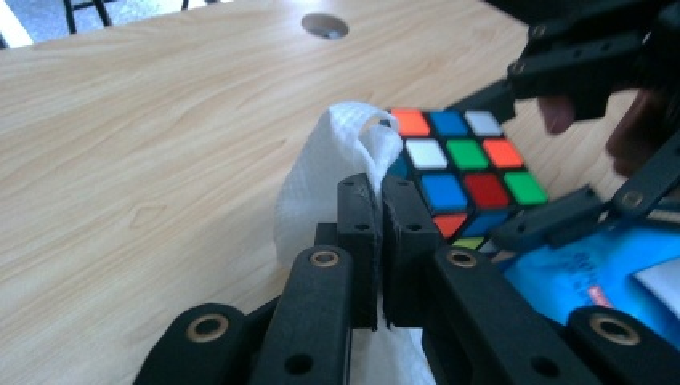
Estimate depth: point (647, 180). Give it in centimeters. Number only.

12.0

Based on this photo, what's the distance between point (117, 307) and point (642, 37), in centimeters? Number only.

26.8

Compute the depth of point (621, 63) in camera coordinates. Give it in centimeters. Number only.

14.5

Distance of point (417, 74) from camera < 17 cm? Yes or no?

no

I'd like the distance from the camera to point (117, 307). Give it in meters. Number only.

0.166

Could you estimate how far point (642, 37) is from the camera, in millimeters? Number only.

150

